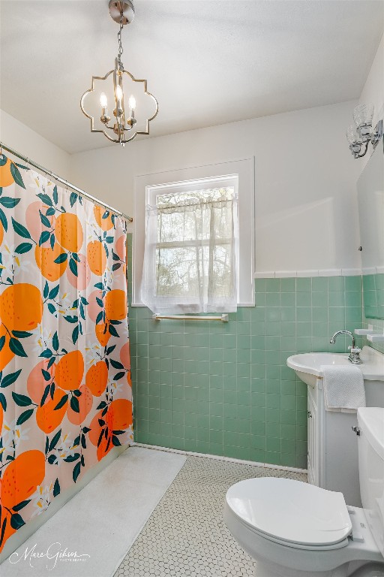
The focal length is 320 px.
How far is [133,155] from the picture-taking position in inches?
105

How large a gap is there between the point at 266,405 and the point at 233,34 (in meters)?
2.21

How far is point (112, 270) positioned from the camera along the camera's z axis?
2357 mm

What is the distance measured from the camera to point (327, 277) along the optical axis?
2135 mm

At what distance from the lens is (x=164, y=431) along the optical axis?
2.49 m

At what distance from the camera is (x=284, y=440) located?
2193mm

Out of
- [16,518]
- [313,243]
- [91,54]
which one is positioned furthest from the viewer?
[313,243]

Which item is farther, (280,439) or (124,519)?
(280,439)

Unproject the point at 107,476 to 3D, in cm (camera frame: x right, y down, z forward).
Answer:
(-56, 125, 212)

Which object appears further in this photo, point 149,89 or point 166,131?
point 166,131

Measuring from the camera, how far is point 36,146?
251 cm

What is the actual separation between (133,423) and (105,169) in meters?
2.14

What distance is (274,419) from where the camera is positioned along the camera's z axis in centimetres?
222

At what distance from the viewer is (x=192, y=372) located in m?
2.43

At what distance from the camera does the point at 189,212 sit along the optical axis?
2.43m

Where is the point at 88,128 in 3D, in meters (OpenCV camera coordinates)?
(-0.79, -1.23, 2.46)

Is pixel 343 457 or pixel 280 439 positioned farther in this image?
pixel 280 439

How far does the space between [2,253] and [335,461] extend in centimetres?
181

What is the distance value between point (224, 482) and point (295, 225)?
1752 millimetres

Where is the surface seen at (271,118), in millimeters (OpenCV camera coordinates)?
(569, -1222, 2303)

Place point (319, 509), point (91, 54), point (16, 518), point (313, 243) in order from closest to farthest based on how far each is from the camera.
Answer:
point (319, 509) → point (16, 518) → point (91, 54) → point (313, 243)

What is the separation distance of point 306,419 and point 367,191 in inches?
58.5

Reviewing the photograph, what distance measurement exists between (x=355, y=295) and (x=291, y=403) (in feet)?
2.75
